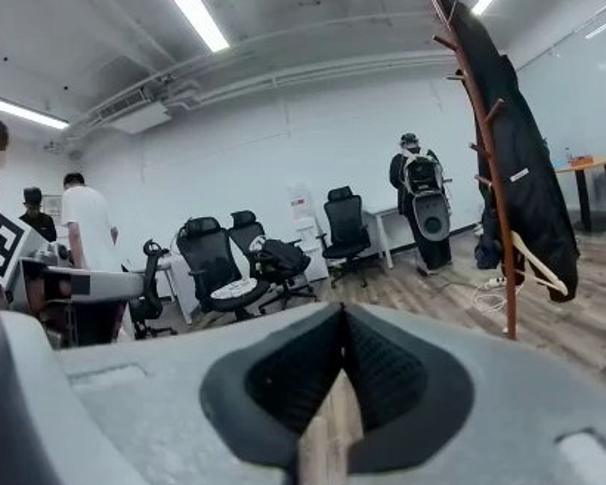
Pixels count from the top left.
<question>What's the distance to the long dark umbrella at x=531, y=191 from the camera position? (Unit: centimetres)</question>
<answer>45.7 centimetres</answer>
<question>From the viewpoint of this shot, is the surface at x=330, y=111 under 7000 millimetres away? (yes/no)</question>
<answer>Yes</answer>
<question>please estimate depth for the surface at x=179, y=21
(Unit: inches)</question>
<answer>69.2 inches</answer>
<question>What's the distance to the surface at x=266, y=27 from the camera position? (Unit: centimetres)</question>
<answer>245.4 centimetres</answer>
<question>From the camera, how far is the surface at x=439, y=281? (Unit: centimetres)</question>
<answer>199.6 centimetres</answer>
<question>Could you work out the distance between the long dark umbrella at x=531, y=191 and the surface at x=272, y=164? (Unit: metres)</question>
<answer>3.152 metres</answer>
